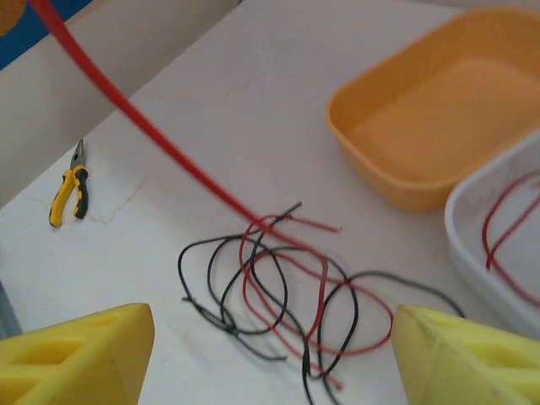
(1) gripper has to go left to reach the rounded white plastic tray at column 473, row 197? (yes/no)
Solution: No.
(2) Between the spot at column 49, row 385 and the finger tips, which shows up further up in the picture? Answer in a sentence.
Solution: The finger tips are further up in the picture.
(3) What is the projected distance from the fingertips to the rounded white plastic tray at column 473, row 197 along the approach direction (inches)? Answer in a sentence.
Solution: In the pointing direction, the distance still to close between the jaws and the rounded white plastic tray at column 473, row 197 is 7.4 inches.
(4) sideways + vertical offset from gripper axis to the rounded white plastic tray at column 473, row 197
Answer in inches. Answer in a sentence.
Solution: To center the rounded white plastic tray at column 473, row 197 on the tool axis, the gripper moves 6.9 inches right and 2.0 inches down.
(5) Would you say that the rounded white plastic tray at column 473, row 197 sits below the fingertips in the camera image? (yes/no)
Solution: No.
